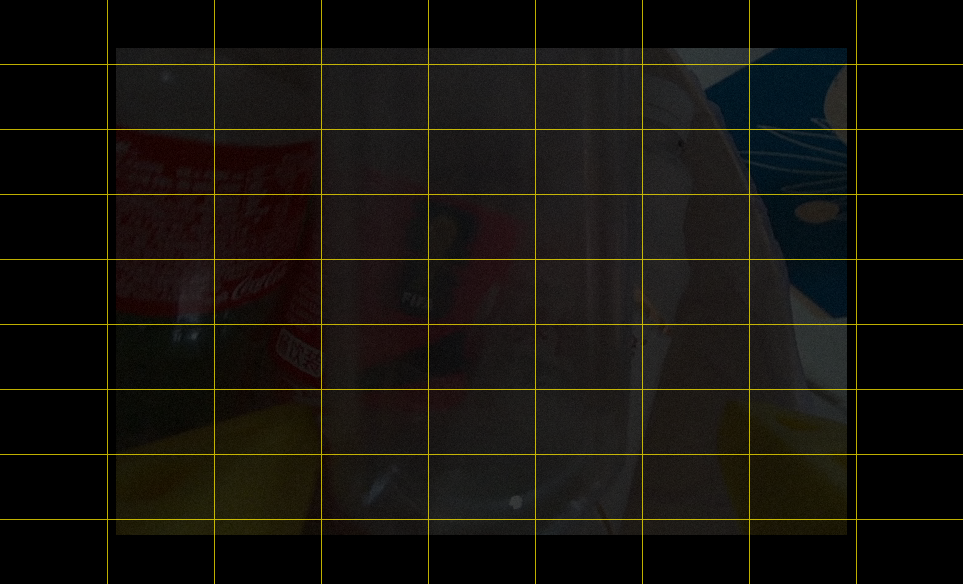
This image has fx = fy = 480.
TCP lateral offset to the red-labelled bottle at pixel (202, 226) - Left 67 millimetres.
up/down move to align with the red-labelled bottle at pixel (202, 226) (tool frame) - Up 32 millimetres.
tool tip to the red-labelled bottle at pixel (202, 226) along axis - 25 millimetres.
